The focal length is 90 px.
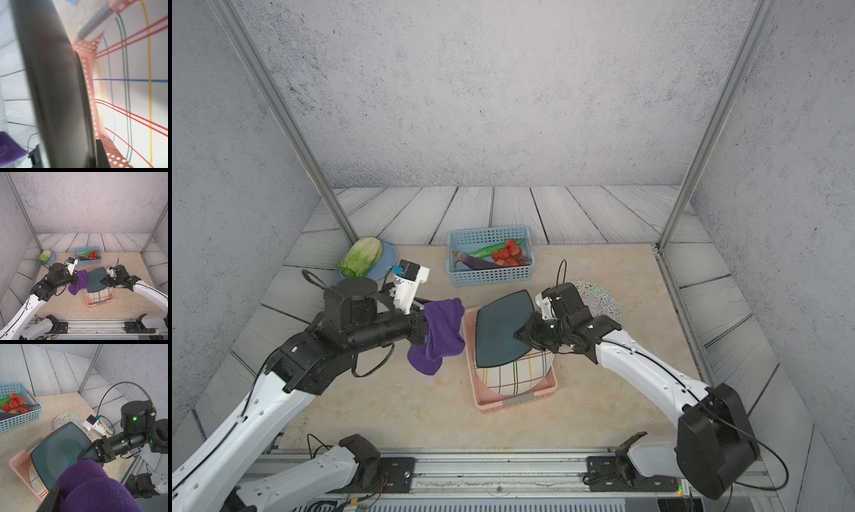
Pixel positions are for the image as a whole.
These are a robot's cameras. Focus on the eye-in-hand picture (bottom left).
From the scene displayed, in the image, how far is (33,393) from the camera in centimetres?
59.1

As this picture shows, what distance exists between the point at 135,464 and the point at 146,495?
0.29 meters

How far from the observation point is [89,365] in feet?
2.50

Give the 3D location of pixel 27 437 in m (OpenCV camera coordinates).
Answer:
(-0.269, 0.042, 0.415)

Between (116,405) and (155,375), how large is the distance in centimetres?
25.5

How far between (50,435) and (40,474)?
104mm

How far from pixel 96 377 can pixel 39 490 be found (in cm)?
80.3

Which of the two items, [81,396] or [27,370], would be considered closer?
[27,370]

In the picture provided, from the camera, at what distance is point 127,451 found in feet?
0.92

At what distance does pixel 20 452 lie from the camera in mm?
290

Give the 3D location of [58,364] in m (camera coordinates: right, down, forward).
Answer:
(-0.160, -0.368, 0.584)

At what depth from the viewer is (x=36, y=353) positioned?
1.505 feet

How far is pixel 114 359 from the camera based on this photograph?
0.68m

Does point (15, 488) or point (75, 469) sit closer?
point (75, 469)

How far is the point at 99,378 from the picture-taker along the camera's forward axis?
779 millimetres

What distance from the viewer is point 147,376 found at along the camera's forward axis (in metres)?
0.61

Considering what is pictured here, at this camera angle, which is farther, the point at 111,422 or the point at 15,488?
the point at 111,422

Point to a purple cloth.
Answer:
[93,486]
